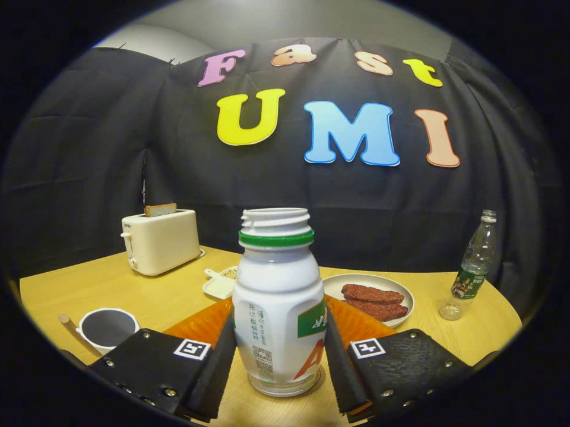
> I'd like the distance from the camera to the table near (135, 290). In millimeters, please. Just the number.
307
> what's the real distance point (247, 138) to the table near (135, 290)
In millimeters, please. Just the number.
723
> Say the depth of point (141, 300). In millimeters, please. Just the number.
274
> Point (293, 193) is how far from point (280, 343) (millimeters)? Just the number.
627
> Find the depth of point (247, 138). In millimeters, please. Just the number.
737
